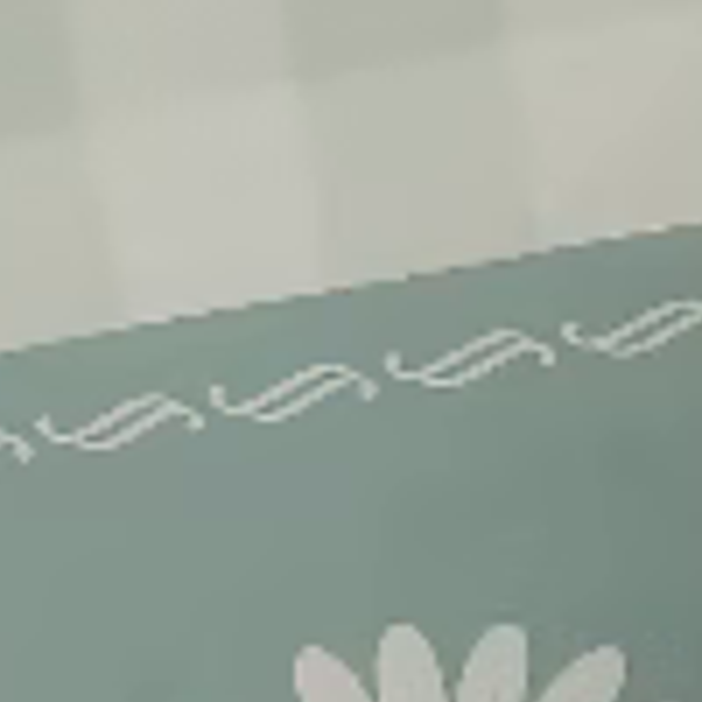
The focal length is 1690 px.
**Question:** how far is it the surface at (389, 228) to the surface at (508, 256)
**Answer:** approx. 0.9 inches

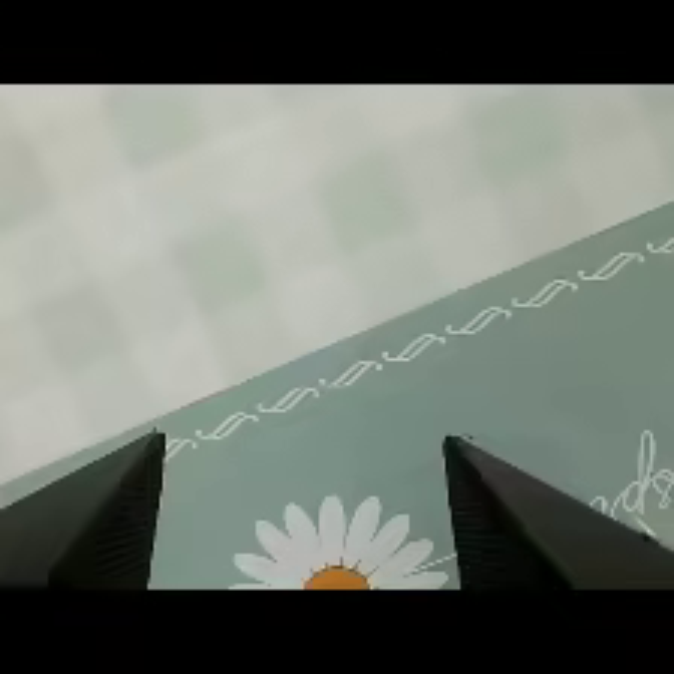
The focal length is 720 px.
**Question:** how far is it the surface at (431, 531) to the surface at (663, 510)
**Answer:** approx. 4.9 inches

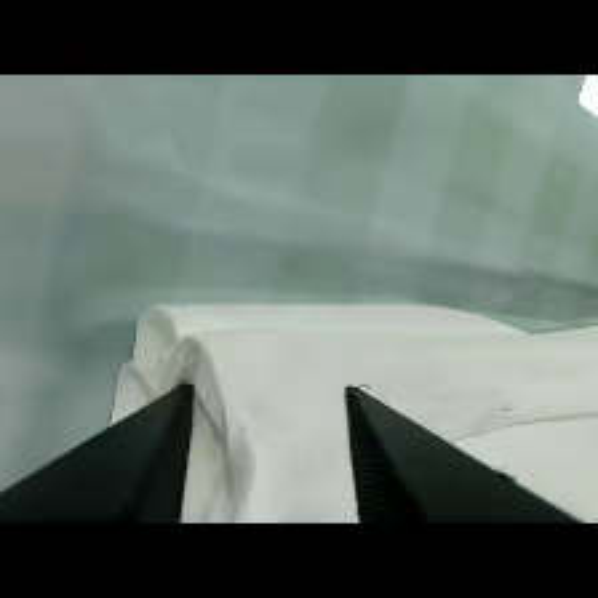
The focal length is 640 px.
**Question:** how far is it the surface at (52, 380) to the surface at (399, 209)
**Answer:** approx. 6.0 inches

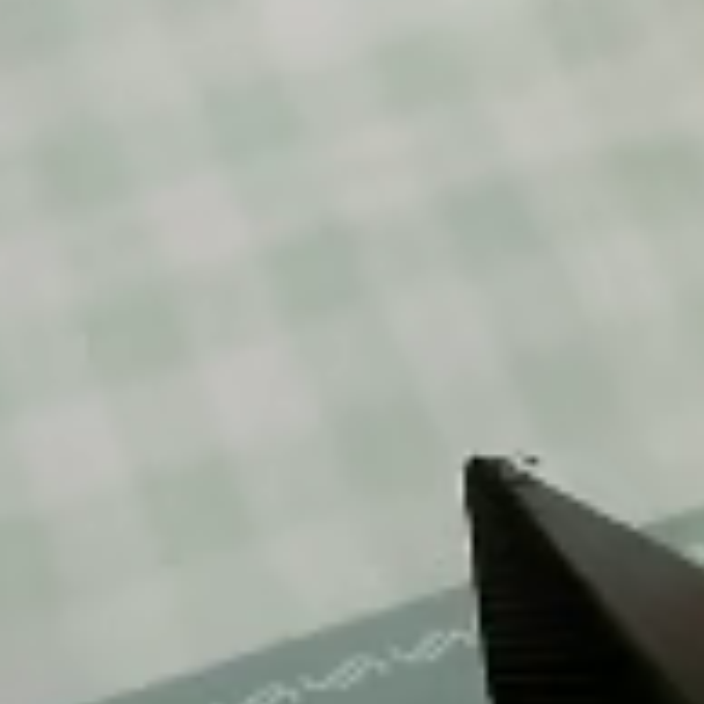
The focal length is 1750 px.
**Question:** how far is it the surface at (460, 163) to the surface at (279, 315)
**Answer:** approx. 4.2 inches

